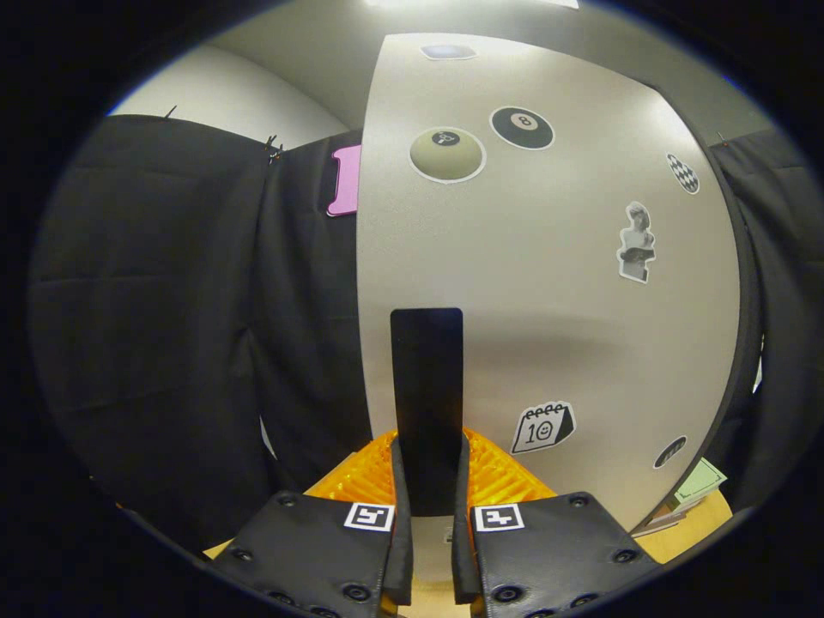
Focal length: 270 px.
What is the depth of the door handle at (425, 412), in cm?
12.3
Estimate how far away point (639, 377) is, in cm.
15.4
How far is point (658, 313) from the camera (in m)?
0.152
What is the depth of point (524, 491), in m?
0.078
